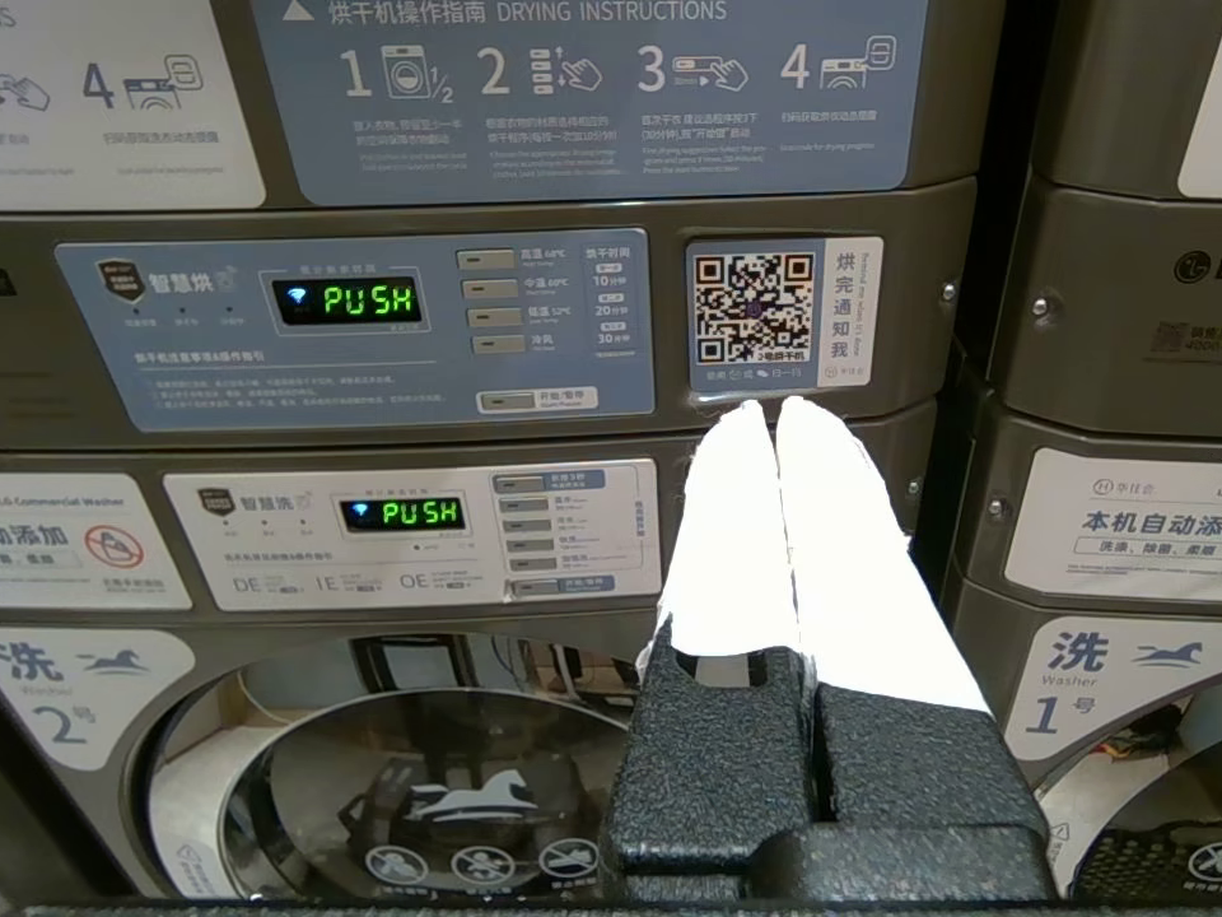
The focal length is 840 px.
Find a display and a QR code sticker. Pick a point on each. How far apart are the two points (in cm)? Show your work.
Display: pixel (341, 301), depth ≈ 41.6 cm
QR code sticker: pixel (755, 288), depth ≈ 43.0 cm
Difference in the image plane ≈ 20.7 cm
Depth difference = 43.0 − 41.6 = 1.4 cm
Total distance = √(difference in the image plane² + depth difference²) = √(20.7² + 1.4²) = 20.7 cm
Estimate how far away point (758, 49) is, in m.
0.36
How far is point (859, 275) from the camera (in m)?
0.43
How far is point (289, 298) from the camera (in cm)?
41.2
